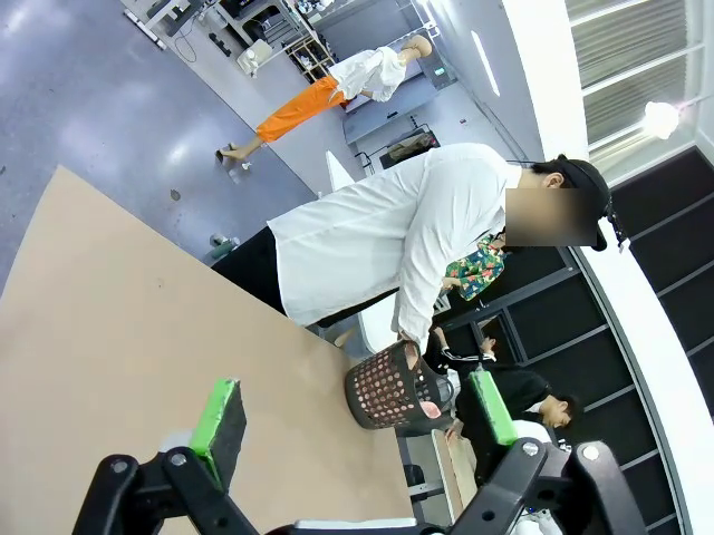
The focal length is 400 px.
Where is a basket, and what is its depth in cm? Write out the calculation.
Position in the image: (385, 390)
Opposite edges: (377, 353), (414, 422)
Size in the image = sqrt((414 - 377)^2 + (422 - 353)^2) = 78 px
True size: about 21.1 cm
Depth = focal length * true size / size in the image = 400 * 21.1 / 78 = 108.2 cm
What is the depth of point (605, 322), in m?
3.67
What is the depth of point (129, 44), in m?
2.17
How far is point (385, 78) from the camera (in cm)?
263.2
